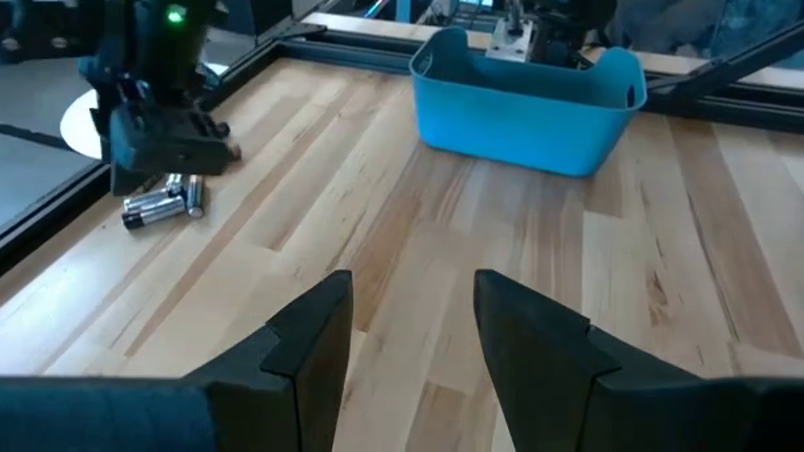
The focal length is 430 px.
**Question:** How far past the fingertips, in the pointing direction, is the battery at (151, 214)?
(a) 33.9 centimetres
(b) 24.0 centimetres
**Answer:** b

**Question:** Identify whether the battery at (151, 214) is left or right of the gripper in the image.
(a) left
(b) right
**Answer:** a

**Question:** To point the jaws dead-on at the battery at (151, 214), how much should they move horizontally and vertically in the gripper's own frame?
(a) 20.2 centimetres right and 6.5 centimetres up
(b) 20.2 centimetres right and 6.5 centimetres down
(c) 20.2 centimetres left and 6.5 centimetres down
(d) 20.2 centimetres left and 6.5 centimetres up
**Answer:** c

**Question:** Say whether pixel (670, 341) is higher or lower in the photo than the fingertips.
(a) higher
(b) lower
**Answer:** b

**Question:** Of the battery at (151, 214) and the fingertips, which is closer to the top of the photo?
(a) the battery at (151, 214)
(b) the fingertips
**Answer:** a

